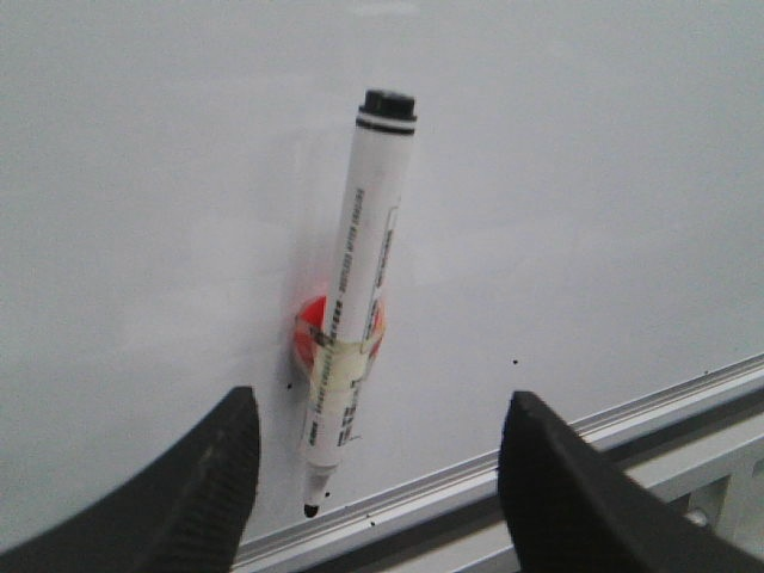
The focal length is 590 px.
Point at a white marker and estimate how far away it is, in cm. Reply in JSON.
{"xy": [386, 118], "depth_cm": 14.4}
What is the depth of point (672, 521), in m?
0.073
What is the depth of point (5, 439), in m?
0.163
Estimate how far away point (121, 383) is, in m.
0.170
